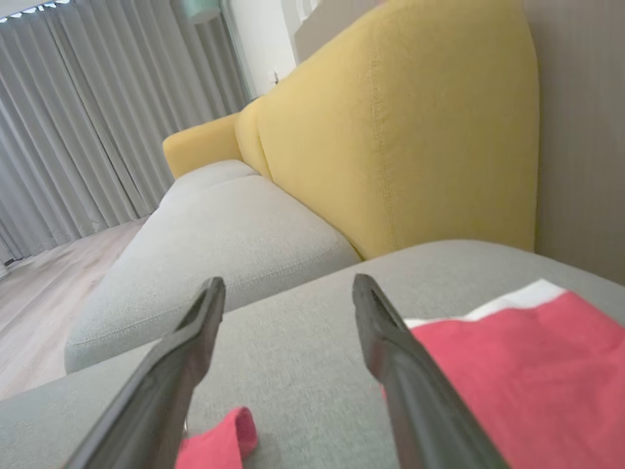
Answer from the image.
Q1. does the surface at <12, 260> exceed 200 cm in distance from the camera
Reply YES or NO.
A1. YES.

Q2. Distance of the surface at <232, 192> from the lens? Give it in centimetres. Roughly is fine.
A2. 117 cm.

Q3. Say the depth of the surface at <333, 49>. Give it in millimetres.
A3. 578 mm.

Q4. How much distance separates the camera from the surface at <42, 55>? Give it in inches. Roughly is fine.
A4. 109 in.

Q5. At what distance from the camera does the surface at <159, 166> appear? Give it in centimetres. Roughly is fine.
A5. 329 cm.

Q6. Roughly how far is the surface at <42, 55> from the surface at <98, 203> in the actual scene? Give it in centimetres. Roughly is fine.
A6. 141 cm.

